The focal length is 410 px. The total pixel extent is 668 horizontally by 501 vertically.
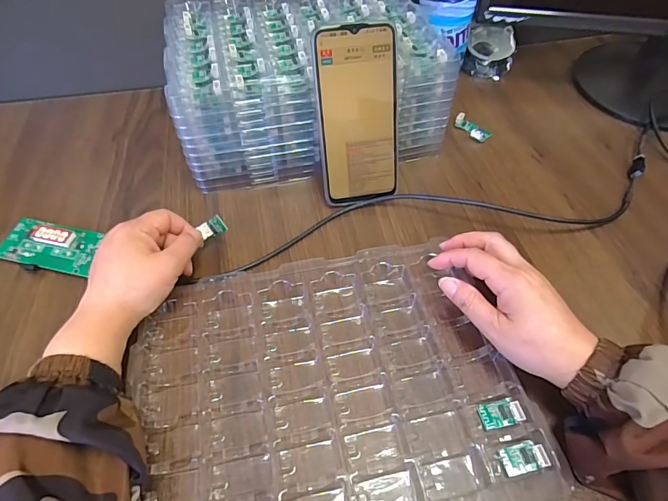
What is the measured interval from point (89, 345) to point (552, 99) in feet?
1.901

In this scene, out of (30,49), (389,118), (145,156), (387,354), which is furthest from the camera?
(30,49)

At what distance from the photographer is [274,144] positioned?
1.399ft

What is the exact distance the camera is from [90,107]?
0.524 metres

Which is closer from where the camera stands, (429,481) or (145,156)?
(429,481)

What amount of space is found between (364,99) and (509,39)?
32.8cm

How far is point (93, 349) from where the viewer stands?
10.67 inches

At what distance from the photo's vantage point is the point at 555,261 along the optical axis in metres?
0.379

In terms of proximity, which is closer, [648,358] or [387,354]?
[648,358]

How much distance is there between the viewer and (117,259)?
0.995 ft

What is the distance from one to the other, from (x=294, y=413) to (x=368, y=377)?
6.0cm

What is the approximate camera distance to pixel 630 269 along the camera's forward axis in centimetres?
37.5

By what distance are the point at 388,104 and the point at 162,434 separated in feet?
1.083

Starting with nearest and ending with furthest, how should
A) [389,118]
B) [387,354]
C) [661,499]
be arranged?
[661,499] < [387,354] < [389,118]

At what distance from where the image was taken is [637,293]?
35.8cm

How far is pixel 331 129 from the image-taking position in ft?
1.253

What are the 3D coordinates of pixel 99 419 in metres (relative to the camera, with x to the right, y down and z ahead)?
(-0.138, 0.100, 0.240)

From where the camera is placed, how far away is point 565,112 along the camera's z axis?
0.512m

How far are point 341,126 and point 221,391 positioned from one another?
25.3cm

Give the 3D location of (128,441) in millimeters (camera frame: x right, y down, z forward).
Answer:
(-121, 112, 239)

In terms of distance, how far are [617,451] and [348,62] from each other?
341 mm

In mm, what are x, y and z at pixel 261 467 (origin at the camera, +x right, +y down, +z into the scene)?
(-49, 146, 274)

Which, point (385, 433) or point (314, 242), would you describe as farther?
point (314, 242)
